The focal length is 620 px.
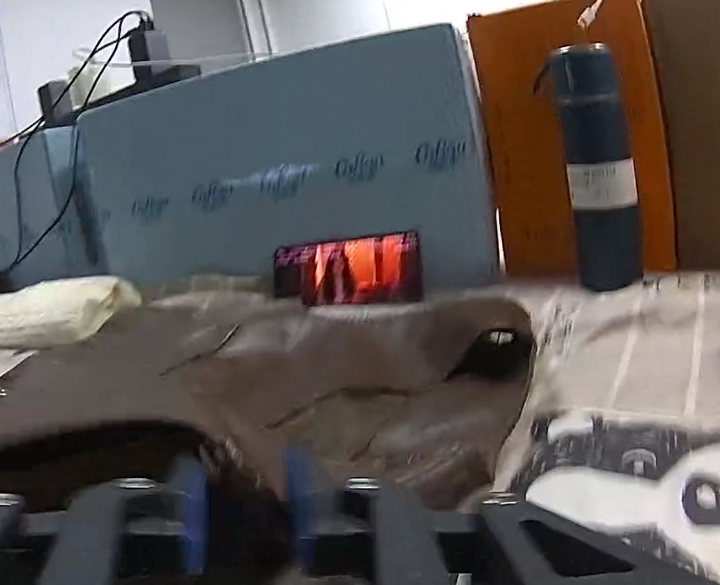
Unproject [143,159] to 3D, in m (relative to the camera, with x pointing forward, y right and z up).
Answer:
(0.692, -0.251, 0.159)

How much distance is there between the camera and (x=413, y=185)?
0.63m

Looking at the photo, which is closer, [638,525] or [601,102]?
[638,525]

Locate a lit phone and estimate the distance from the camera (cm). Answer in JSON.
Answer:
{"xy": [350, 269], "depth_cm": 64.6}

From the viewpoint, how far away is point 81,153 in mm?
767

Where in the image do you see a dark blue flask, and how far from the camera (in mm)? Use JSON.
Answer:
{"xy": [599, 182], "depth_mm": 533}

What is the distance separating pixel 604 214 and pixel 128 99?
21.27 inches

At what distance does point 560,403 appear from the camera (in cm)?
33.3

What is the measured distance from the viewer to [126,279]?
2.410ft

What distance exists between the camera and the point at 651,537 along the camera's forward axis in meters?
0.21

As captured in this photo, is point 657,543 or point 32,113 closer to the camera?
point 657,543

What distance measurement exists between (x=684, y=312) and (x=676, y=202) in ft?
0.73

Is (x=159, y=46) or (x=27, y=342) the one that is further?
(x=159, y=46)

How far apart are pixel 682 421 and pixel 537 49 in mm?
437

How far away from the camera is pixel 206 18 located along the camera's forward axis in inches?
153.79

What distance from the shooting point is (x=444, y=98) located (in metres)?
0.61

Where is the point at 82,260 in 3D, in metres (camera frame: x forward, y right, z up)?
(0.786, -0.372, 0.044)

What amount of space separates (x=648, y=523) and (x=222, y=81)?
0.60 metres

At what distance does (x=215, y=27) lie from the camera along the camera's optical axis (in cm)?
398.1

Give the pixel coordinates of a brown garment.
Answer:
(343,360)
